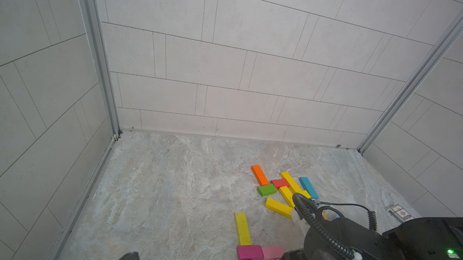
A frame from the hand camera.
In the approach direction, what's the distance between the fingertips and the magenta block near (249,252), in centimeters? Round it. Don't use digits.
Twenty-two centimetres
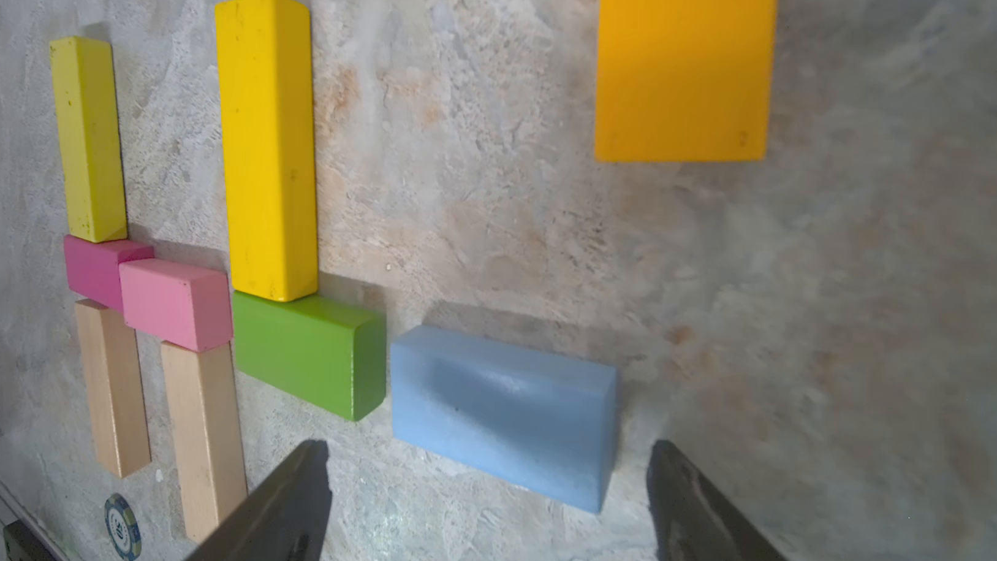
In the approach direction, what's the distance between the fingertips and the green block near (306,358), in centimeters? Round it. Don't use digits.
Four centimetres
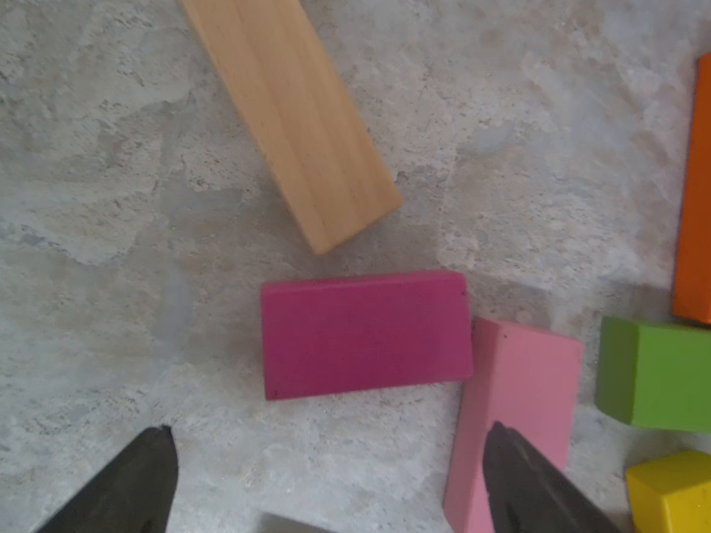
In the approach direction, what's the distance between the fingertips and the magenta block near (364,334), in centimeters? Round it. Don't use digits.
Two centimetres
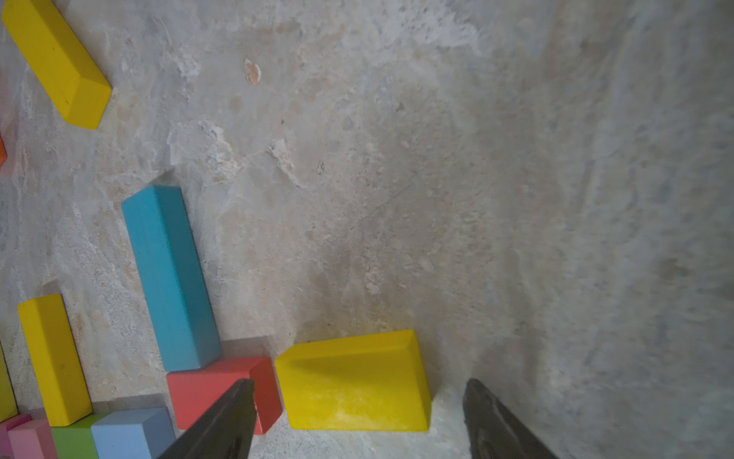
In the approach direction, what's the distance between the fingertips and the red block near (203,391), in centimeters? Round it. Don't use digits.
Two centimetres
